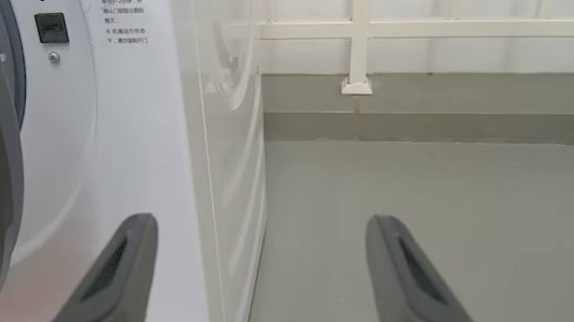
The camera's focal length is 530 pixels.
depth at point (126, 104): 39.1 centimeters
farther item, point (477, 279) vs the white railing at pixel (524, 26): the white railing at pixel (524, 26)
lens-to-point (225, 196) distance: 54.2 centimeters
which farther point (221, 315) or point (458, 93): point (458, 93)
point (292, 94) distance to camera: 138.0 centimeters
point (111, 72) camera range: 38.0 centimeters
